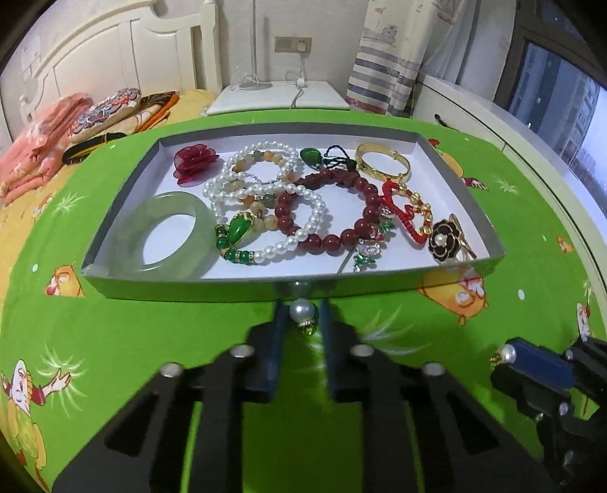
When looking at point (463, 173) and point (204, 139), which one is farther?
point (463, 173)

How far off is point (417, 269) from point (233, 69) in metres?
1.215

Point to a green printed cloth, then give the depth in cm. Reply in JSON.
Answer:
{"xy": [113, 341], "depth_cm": 10.5}

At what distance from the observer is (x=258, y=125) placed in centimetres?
20.5

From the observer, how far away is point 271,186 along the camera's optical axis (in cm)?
16.6

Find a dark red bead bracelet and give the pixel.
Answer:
(330, 212)

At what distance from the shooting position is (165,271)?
0.389 feet

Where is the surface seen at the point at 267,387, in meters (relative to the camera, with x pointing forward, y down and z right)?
(0.065, 0.044, -0.011)

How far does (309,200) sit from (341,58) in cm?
114.6

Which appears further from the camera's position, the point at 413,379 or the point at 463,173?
the point at 463,173

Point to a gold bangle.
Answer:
(383, 161)

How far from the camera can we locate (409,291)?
0.138m

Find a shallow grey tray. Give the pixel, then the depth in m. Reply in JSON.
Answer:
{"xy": [189, 290], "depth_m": 0.111}

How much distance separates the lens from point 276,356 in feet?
0.264

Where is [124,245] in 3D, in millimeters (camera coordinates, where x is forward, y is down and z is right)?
(134, -3, -129)

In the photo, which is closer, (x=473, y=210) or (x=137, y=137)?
(x=473, y=210)

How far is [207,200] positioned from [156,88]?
1191 millimetres

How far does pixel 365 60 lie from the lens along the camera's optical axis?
2.138 feet

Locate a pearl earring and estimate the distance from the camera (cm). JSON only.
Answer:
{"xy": [301, 310], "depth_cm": 11.9}

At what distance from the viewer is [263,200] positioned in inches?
6.69

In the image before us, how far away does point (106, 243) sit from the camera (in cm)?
12.2

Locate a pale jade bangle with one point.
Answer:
(166, 236)

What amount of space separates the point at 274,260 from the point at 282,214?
0.113 feet
